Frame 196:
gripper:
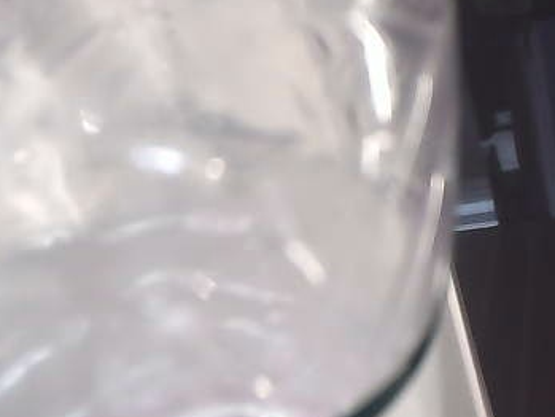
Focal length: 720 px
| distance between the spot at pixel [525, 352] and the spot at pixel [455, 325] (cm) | 6.1 |
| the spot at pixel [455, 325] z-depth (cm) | 52.4 |
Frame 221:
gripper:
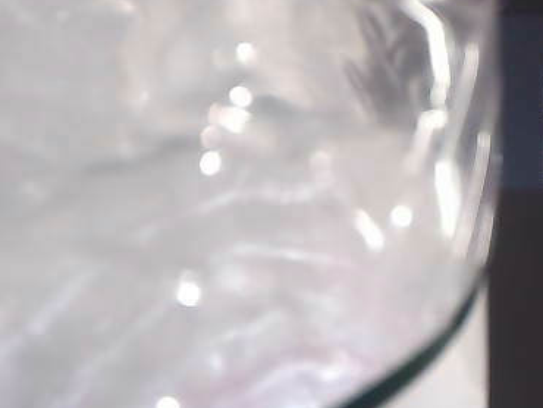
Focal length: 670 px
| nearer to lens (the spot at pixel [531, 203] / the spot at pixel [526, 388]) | spot at pixel [531, 203] |
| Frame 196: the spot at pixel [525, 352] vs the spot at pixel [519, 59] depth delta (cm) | 7.6 |
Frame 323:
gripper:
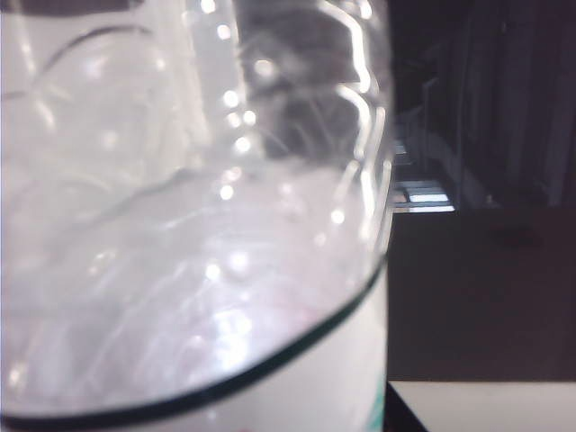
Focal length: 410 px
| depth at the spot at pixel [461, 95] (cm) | 44.1 |
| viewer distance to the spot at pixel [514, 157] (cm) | 46.4 |
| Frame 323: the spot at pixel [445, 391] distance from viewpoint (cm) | 60.0 |
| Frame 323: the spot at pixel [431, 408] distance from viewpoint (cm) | 57.9 |
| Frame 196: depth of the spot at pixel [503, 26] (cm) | 45.7 |
